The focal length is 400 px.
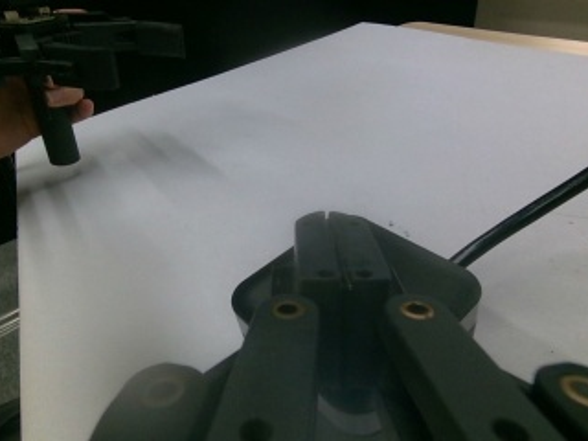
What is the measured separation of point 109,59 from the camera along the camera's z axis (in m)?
0.22

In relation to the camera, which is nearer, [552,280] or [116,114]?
[552,280]

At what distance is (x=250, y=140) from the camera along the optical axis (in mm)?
345

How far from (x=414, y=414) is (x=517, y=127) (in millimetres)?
284

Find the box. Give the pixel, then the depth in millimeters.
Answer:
[443,276], 96 millimeters

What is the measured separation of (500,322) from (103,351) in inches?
7.25

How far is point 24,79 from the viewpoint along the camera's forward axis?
0.960 feet

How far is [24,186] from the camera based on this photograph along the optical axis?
35.2cm

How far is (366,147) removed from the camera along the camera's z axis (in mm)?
303

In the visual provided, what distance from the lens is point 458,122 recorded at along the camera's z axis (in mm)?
310

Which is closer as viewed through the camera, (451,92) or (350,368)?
(350,368)

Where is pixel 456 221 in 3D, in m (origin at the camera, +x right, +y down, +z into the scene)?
(0.091, 0.000, 0.223)

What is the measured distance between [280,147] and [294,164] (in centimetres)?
3.2

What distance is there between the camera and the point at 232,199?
279 millimetres

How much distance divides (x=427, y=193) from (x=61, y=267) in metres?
0.23

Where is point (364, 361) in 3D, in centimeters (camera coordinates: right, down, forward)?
(1.4, 2.8, 8.1)

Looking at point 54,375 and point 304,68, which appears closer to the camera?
point 54,375

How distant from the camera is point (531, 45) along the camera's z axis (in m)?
0.50
